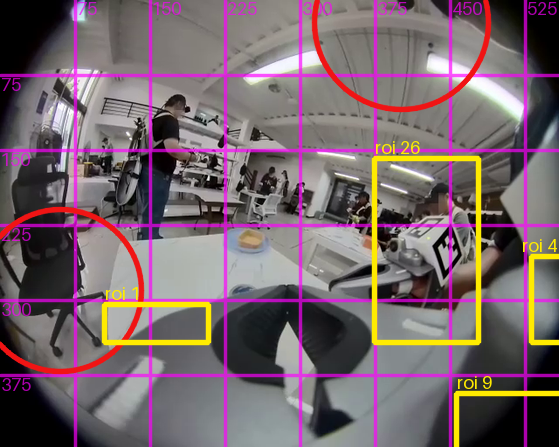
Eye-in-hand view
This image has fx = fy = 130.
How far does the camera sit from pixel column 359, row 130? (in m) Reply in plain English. Seen from the camera, pixel column 359, row 130 lies at a depth of 2.41 m.
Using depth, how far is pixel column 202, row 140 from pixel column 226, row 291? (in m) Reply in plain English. The segment joining pixel column 202, row 140 and pixel column 226, row 291 has a length of 8.54 m.
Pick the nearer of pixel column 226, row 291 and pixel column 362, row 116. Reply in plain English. In this photo, of pixel column 226, row 291 and pixel column 362, row 116, the one closer to the camera is pixel column 226, row 291.
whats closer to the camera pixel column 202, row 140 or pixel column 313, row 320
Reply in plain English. Comparing how far pixel column 202, row 140 and pixel column 313, row 320 are from the camera, the nearer is pixel column 313, row 320.
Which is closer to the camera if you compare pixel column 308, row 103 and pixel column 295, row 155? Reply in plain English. In this photo, of pixel column 308, row 103 and pixel column 295, row 155, the one closer to the camera is pixel column 308, row 103.
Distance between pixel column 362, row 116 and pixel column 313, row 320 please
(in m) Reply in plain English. Straight-line distance, pixel column 362, row 116 to pixel column 313, row 320: 3.18 m.
